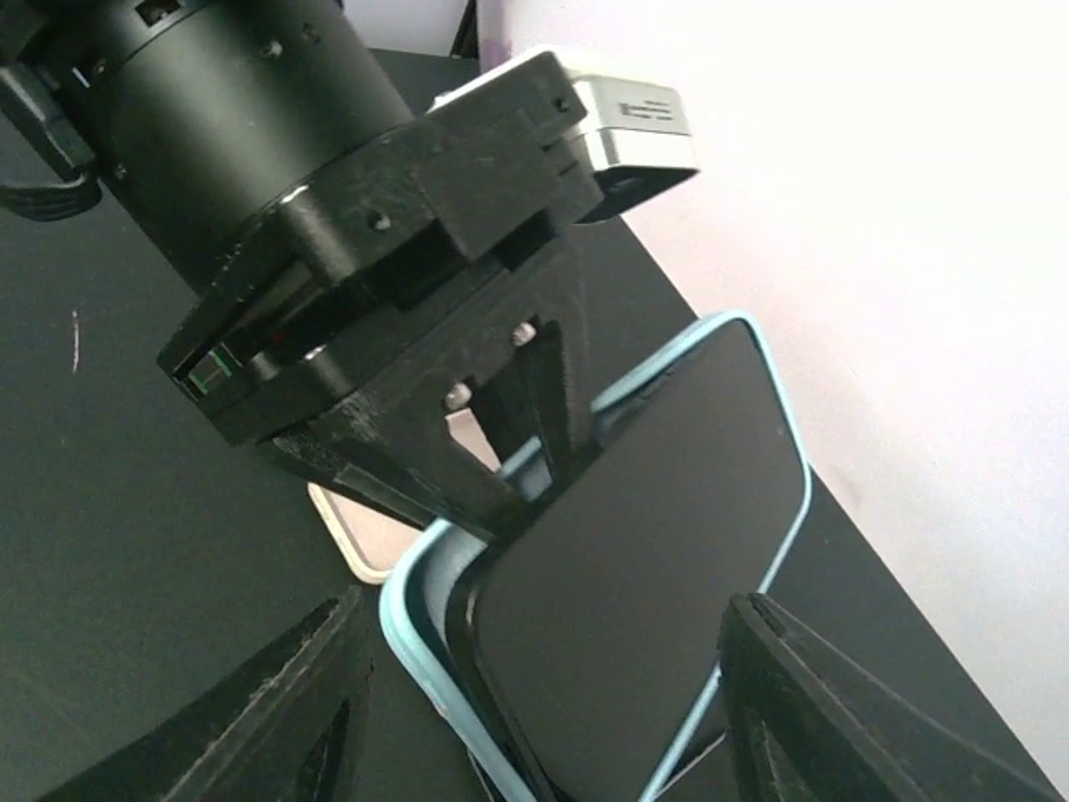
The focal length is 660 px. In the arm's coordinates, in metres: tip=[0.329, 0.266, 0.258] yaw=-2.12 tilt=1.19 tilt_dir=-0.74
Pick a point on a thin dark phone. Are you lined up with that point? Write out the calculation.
Thin dark phone: at (585, 622)
Spot straight below the gripper: (476, 683)
Offset right in the image ≈ 0.024 m
Offset up in the image ≈ 0.017 m
Image right, in the arm's axes = (cos(yaw), sin(yaw)) = (cos(-2.12), sin(-2.12)) = (-0.522, -0.853)
Image up, in the arm's axes = (-sin(yaw), cos(yaw)) = (0.853, -0.522)
Move = offset right × image right + offset up × image up = 0.024 × (-0.522, -0.853) + 0.017 × (0.853, -0.522) = (0.002, -0.029) m
Goal = tip + move = (0.329, 0.266) + (0.002, -0.029) = (0.331, 0.237) m
Length of the move = √(0.002² + (-0.029)²) = 0.029 m
Lined up (within 0.02 m)? 0.029 ≥ 0.02, so no
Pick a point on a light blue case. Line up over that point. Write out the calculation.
Light blue case: at (418, 588)
Spot straight below the gripper: (476, 683)
Offset right in the image ≈ -0.011 m
Offset up in the image ≈ 0.019 m
Image right, in the arm's axes = (cos(yaw), sin(yaw)) = (cos(-2.12), sin(-2.12)) = (-0.522, -0.853)
Image up, in the arm's axes = (-sin(yaw), cos(yaw)) = (0.853, -0.522)
Move = offset right × image right + offset up × image up = -0.011 × (-0.522, -0.853) + 0.019 × (0.853, -0.522) = (0.022, -0.001) m
Goal = tip + move = (0.329, 0.266) + (0.022, -0.001) = (0.351, 0.265) m
Length of the move = √(0.022² + (-0.001)²) = 0.022 m
Already lined up (within 0.02 m)? 0.022 ≥ 0.02, so no
